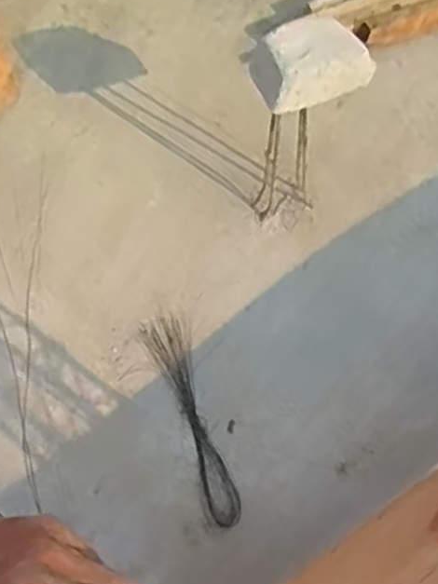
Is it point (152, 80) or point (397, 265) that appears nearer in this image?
point (397, 265)

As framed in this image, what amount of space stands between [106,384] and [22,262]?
33.8cm

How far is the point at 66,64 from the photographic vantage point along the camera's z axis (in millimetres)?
1773

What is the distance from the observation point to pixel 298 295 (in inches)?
57.97

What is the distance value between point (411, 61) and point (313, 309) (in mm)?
668

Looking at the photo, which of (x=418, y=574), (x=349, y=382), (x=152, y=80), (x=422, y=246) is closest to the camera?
(x=418, y=574)

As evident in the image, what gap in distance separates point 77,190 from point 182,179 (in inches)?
9.29

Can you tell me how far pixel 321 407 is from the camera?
137.2cm

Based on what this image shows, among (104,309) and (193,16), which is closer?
(104,309)

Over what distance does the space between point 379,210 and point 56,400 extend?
0.819 metres

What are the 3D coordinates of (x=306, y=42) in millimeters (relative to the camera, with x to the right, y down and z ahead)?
(135, -381, 1173)

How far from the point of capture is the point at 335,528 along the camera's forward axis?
1230mm

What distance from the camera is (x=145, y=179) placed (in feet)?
5.334

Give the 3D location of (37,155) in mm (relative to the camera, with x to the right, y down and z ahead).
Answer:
(-412, -299, 1619)

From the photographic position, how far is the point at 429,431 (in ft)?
4.315

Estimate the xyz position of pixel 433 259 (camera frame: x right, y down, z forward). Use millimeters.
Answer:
(457, -61, 1512)

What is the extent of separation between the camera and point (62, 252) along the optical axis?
1519mm

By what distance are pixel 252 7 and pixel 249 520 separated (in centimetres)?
125.3

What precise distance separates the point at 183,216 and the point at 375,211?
1.388 ft

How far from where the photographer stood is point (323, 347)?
1.425 m

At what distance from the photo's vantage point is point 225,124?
172.2 centimetres

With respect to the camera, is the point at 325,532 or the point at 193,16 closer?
the point at 325,532

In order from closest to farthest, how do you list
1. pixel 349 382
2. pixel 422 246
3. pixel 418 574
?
pixel 418 574 → pixel 349 382 → pixel 422 246
